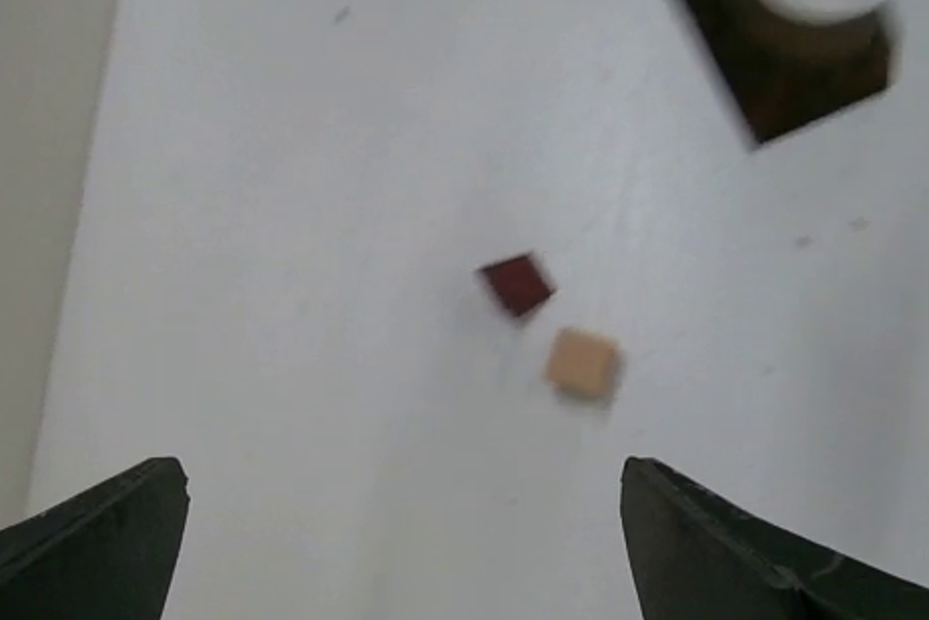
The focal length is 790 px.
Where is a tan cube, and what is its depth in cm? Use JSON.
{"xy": [584, 360], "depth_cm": 41.6}
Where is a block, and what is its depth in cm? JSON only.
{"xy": [516, 281], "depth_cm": 44.6}
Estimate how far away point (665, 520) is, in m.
0.12
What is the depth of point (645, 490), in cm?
13.3
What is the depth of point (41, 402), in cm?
55.8
